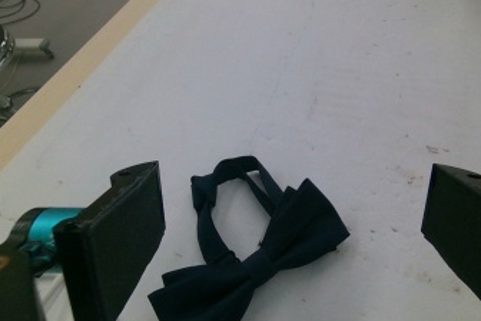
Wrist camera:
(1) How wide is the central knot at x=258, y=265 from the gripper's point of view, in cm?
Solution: 1.5 cm.
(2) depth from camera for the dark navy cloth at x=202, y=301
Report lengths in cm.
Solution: 17.3 cm.
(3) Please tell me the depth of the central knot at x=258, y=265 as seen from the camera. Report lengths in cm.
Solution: 18.0 cm.
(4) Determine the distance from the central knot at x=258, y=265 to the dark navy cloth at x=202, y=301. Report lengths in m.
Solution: 0.037 m.
